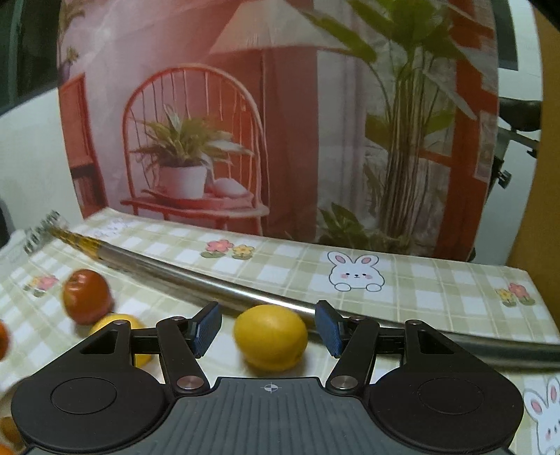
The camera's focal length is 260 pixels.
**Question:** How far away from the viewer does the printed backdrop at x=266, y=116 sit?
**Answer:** 48.9cm.

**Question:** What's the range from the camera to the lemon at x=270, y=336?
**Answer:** 18.7cm.

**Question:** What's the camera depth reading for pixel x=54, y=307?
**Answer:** 26.6cm.

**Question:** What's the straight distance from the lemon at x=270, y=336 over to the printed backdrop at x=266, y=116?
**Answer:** 44.7cm.

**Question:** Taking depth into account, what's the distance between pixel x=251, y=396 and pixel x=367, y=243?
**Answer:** 55.5cm.

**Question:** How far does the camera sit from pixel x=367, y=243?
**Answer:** 55.8cm.

